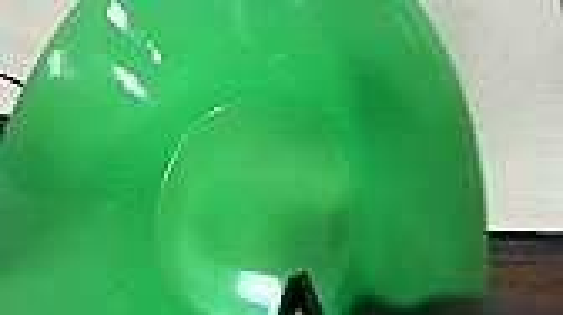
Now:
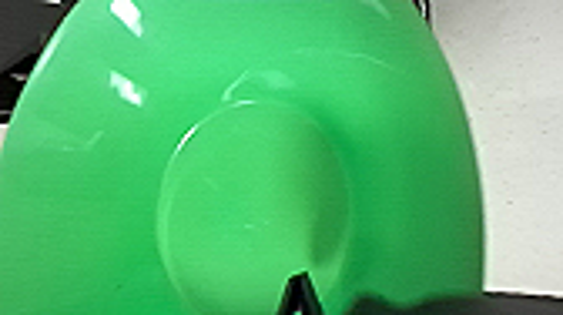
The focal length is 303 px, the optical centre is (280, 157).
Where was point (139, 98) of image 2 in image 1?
moved
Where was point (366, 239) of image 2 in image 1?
moved
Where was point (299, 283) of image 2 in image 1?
on the gripper
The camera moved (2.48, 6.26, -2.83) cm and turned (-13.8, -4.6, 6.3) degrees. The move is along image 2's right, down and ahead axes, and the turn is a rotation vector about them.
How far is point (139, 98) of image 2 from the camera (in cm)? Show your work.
Same point in image 1: it moved, so can't triangulate
Estimated depth ~ 14.2 cm
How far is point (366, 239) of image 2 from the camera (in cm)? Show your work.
Same point in image 1: it moved, so can't triangulate
Estimated depth ~ 13.2 cm
